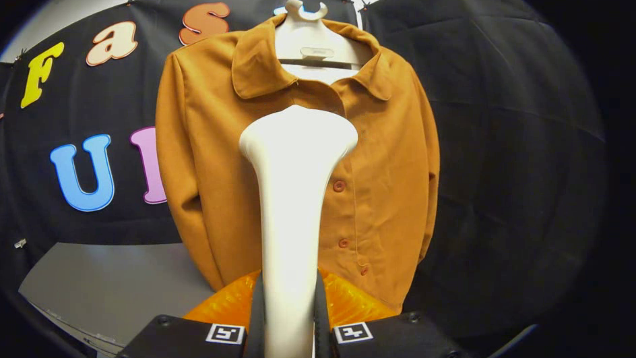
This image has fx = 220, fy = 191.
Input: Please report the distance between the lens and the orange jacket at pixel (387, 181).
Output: Around 0.318 metres.
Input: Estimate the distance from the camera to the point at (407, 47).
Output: Around 0.757 metres.
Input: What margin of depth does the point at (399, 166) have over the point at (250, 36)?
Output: Around 0.111 metres.
